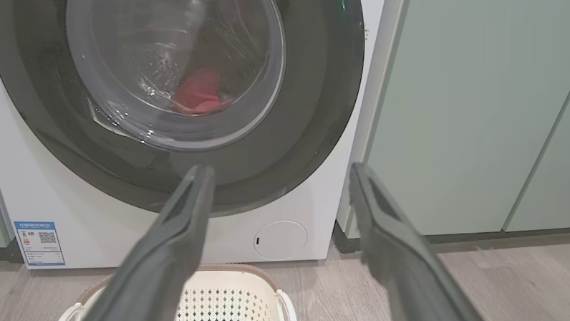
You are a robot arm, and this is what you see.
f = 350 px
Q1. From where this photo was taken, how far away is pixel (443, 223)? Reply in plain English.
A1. 32.1 inches or so.

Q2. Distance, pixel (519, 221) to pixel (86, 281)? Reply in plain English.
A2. That's roughly 39.1 inches.

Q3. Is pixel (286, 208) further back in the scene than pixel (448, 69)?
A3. yes

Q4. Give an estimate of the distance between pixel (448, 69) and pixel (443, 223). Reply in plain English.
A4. approx 15.0 inches

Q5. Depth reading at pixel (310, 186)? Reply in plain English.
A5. 26.8 inches.

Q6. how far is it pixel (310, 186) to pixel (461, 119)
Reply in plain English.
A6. Approximately 12.6 inches.

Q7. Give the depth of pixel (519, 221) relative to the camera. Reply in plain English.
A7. Depth: 33.9 inches.

